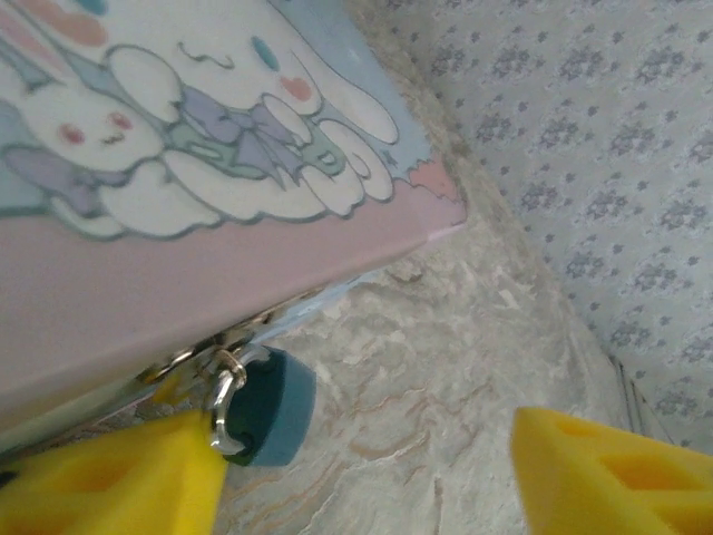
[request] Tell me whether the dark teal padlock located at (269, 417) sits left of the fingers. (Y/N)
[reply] Y
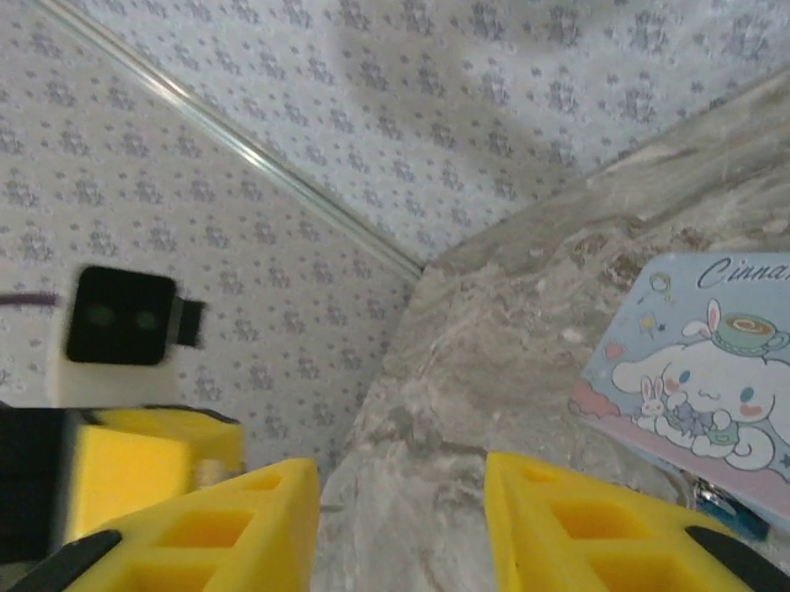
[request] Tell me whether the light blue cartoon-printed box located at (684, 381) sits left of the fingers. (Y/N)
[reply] N
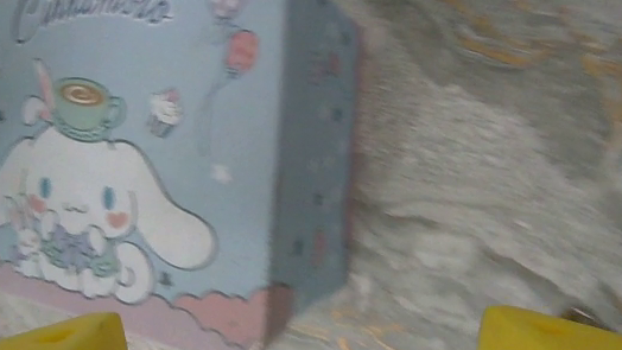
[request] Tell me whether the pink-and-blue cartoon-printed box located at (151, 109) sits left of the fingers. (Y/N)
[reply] Y
